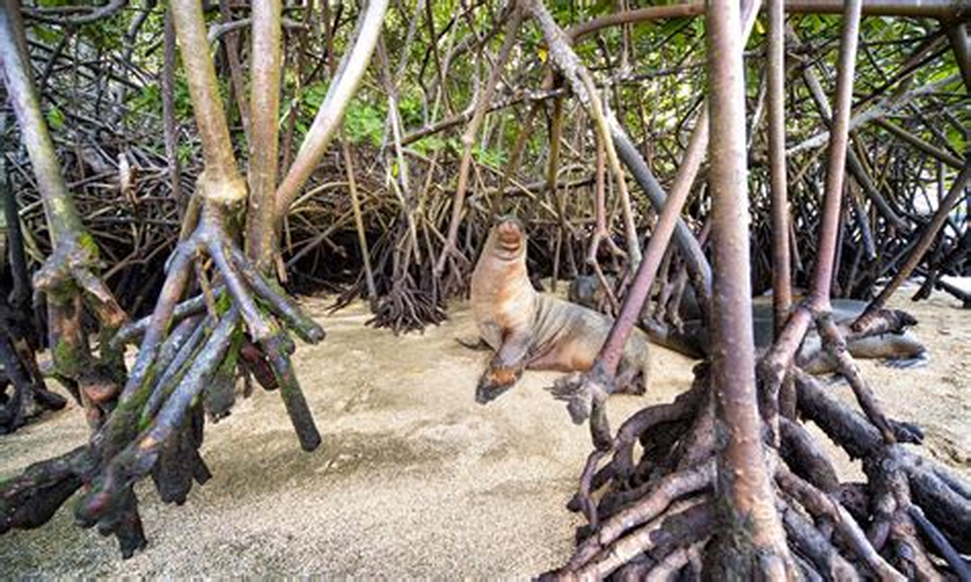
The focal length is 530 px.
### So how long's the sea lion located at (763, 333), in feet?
Approx. 5.6 feet.

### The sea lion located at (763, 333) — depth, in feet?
Approx. 8.3 feet.

